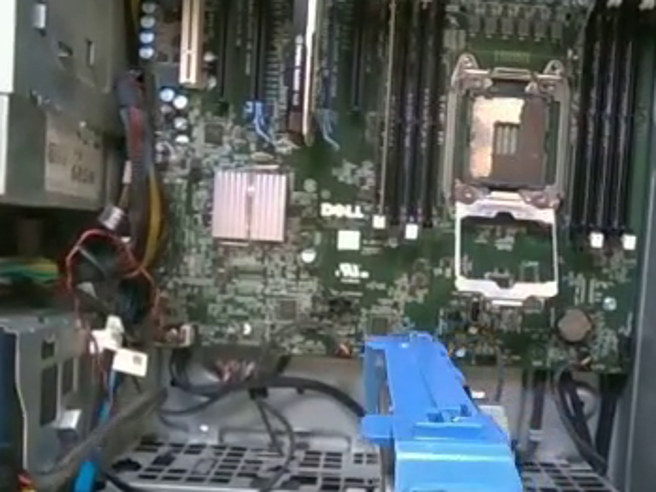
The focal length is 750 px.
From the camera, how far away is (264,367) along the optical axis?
486 millimetres

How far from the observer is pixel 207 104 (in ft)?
1.58

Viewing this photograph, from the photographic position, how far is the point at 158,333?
0.47 m

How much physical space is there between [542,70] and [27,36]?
0.30 metres

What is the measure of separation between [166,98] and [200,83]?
2.3cm

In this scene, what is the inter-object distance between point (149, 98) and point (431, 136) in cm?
17.7

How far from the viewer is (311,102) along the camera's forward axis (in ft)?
1.34

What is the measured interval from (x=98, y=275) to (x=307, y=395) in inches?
6.17

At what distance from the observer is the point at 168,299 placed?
1.572 feet

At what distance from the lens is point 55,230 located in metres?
0.47

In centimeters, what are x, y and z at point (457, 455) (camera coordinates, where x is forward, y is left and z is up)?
(11.3, -2.0, -3.3)

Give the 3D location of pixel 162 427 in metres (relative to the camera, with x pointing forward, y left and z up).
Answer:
(0.493, 0.109, -0.121)

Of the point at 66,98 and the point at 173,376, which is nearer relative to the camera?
the point at 66,98

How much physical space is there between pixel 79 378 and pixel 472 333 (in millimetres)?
239

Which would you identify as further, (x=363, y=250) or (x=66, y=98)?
(x=363, y=250)

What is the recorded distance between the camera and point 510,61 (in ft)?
1.56

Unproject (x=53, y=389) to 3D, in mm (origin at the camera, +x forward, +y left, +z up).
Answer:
(384, 140, -74)

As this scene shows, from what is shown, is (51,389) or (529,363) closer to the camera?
(51,389)

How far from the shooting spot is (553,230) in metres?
0.46

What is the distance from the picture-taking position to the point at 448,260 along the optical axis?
1.566 ft

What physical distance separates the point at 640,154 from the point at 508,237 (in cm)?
10.0
